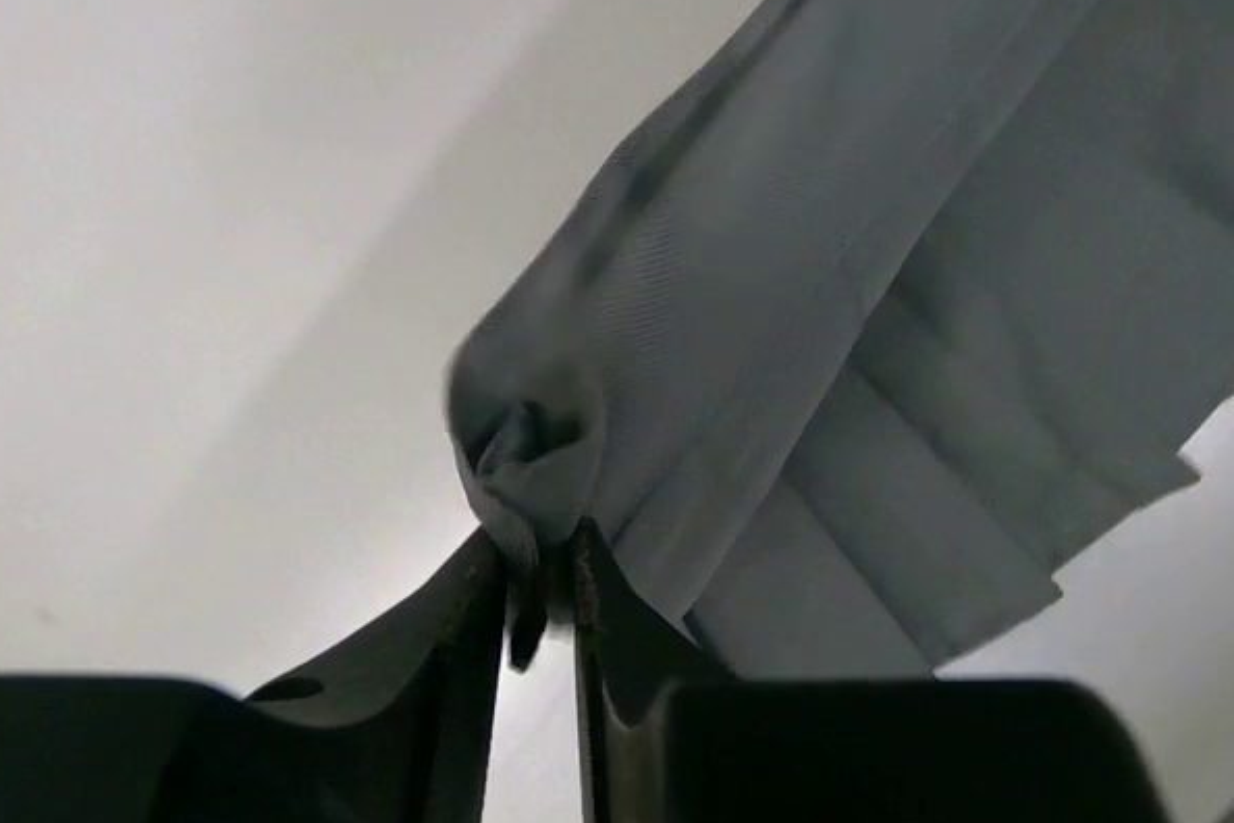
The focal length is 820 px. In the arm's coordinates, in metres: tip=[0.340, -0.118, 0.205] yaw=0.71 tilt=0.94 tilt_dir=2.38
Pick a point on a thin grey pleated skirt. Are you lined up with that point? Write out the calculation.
Thin grey pleated skirt: pixel (950, 422)
Going straight down, the gripper lands at: (615, 505)
Gap right in the image ≈ 0.117 m
Gap up in the image ≈ 0.030 m
Image right, in the arm's axes = (cos(yaw), sin(yaw)) = (cos(0.71), sin(0.71)) = (0.758, 0.652)
Image up, in the arm's axes = (-sin(yaw), cos(yaw)) = (-0.652, 0.758)
Move = gap right * image right + gap up * image up = 0.117 * (0.758, 0.652) + 0.030 * (-0.652, 0.758) = (0.069, 0.099) m
Goal = tip + move = (0.340, -0.118) + (0.069, 0.099) = (0.409, -0.019) m
Distance to move = sqrt(0.069^2 + 0.099^2) = 0.121 m
Lined up (within 0.02 m)? 0.121 >= 0.02, so no
